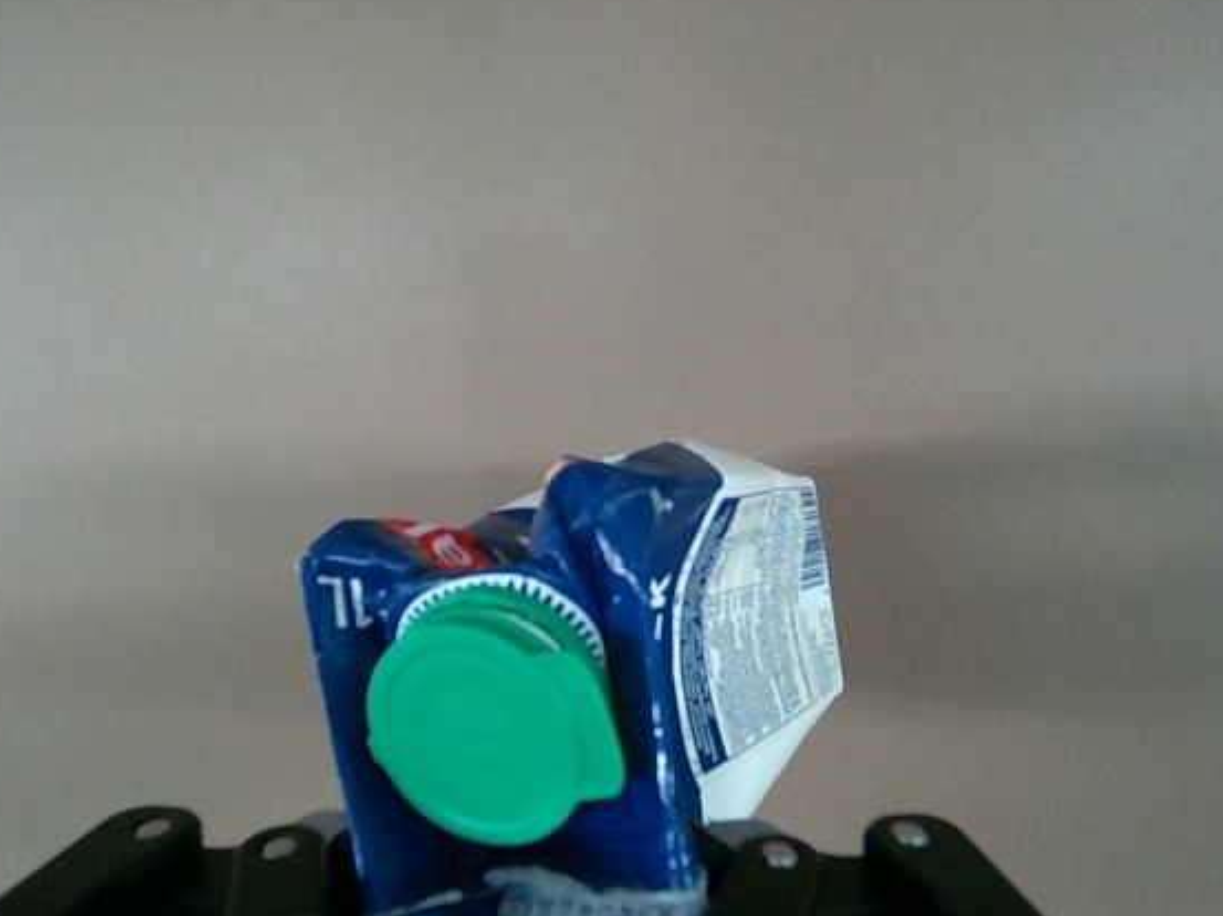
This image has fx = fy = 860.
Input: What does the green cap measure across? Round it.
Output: 3 centimeters.
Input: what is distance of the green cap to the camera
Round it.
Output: 10 centimeters.
